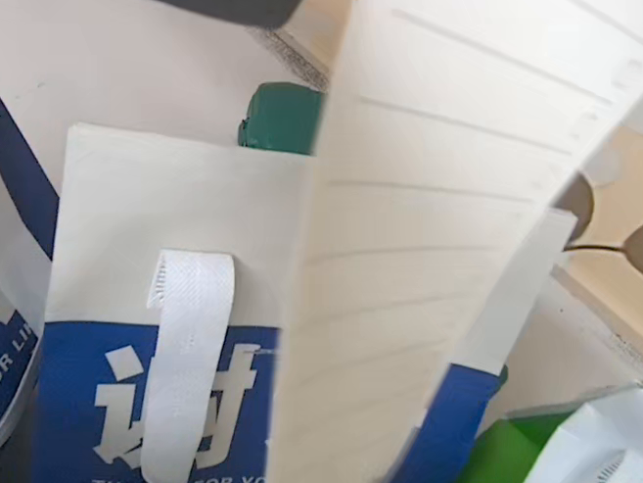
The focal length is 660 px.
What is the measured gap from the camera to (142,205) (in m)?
0.248

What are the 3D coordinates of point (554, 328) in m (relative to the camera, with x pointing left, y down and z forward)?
(-0.198, 0.068, 0.605)

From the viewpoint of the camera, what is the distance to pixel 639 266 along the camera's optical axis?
621 mm

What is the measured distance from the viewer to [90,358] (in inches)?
10.79

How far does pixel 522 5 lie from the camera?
0.336ft

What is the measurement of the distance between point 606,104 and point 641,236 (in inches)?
21.05

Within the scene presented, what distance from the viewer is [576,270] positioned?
0.657 metres

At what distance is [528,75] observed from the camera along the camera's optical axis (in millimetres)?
110

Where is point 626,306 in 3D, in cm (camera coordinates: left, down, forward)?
(-27.6, 5.2, 64.6)

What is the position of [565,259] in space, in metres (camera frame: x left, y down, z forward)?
(-0.227, 0.013, 0.657)

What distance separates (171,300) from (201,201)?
0.134 feet

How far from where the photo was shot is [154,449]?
0.304 m

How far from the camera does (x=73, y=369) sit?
27.5cm

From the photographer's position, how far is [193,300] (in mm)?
268
